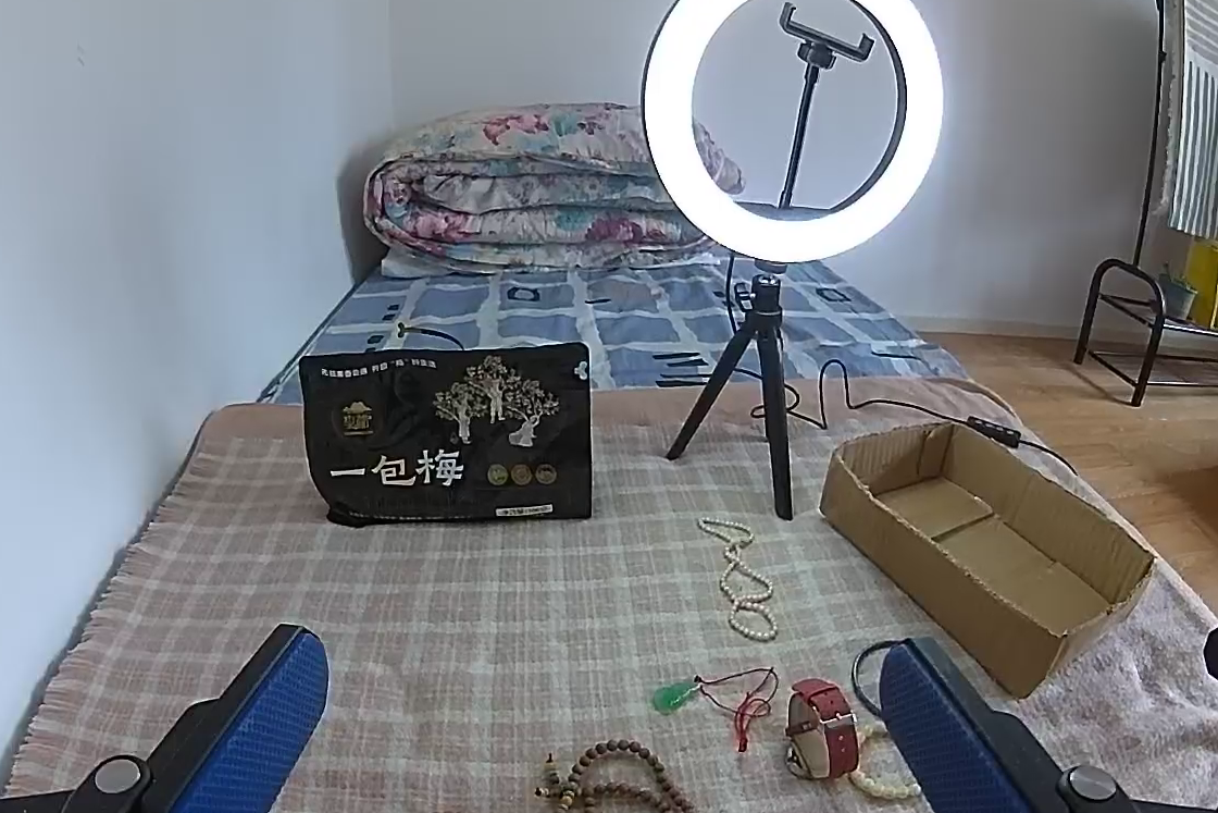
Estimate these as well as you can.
The longest measurement of the black snack bag is around 23.4 centimetres.
Comparing the black snack bag with the black tripod at (820,50), the nearer to the camera is the black tripod.
From the camera's viewpoint, the farther of the red-strapped watch and the cardboard box at (1019,566) is the cardboard box.
